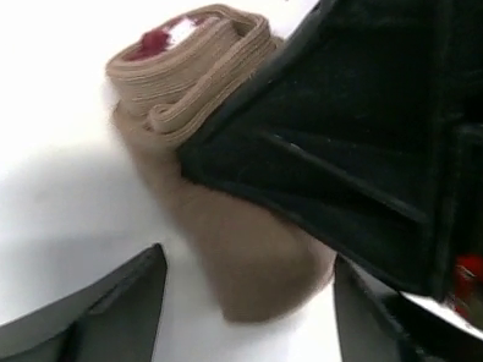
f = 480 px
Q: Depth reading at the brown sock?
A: 0.150 m
